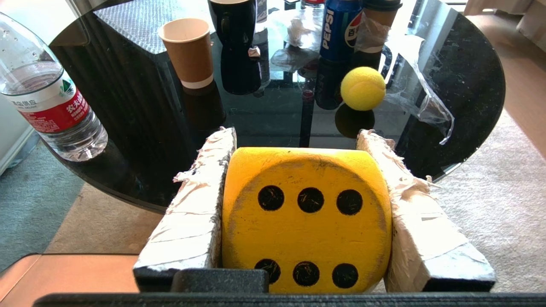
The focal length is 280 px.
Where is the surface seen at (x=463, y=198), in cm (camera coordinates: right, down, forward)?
(58.2, 13.2, 82.4)

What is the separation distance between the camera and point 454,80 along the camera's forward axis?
0.491 metres

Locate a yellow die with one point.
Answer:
[306, 221]

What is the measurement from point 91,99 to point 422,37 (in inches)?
26.42

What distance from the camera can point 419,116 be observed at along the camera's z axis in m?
0.430

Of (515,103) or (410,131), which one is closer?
(410,131)

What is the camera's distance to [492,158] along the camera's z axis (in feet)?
3.021

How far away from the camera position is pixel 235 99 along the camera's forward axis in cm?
46.1

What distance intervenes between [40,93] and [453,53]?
0.689 meters

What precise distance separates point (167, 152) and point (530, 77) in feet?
5.189

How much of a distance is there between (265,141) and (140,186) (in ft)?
0.579

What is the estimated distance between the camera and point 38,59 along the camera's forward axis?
0.937ft

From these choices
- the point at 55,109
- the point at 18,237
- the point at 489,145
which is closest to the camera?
the point at 55,109

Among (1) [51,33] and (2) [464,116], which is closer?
(2) [464,116]

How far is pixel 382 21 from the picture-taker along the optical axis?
486 millimetres

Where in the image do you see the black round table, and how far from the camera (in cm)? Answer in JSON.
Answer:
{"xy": [465, 85], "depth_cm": 48.3}

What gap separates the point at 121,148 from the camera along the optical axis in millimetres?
392

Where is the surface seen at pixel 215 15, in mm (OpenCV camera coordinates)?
(-105, -257, 500)

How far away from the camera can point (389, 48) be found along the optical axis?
0.556m
